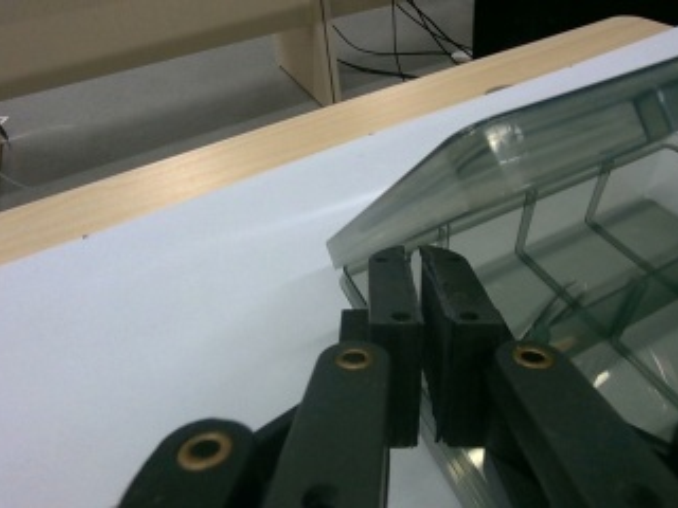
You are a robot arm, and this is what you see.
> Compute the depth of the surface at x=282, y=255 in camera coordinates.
around 30.8 cm
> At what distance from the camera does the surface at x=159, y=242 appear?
around 37.3 cm
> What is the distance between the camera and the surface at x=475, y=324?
around 7.3 cm
